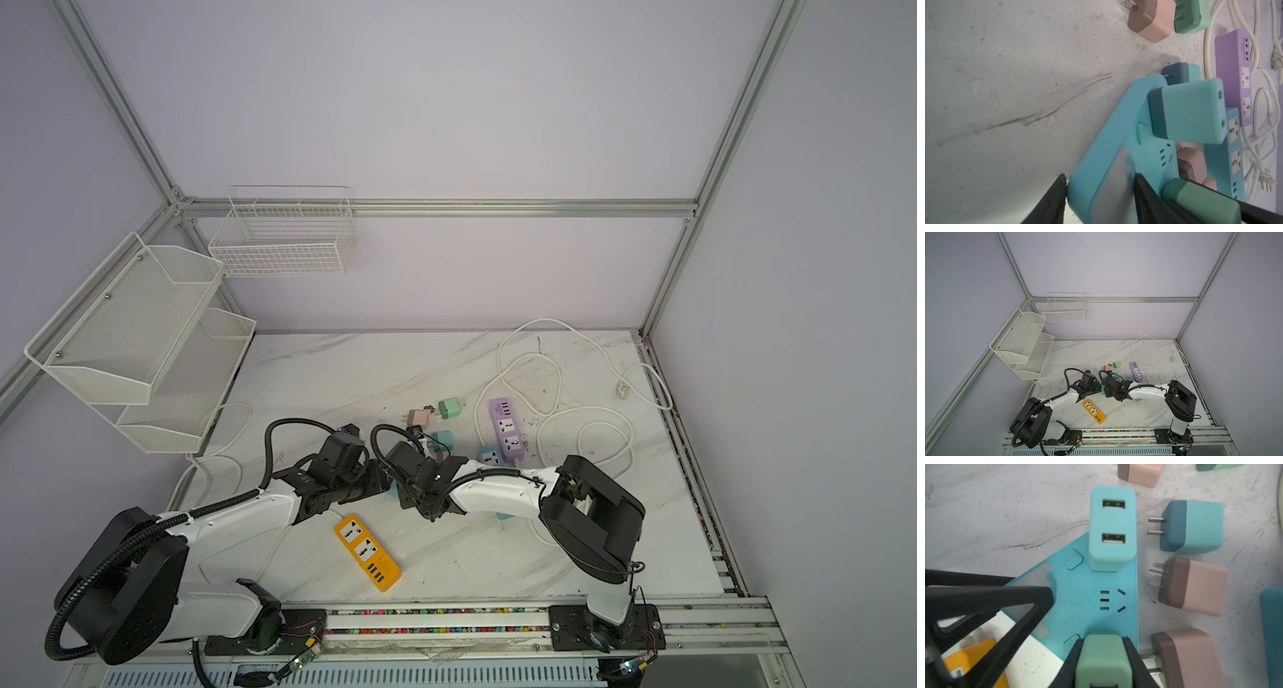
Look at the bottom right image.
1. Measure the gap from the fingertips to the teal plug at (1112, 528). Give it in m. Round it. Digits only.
0.08
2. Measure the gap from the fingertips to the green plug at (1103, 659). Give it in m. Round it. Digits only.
0.04
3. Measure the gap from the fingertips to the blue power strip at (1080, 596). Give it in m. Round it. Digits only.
0.04
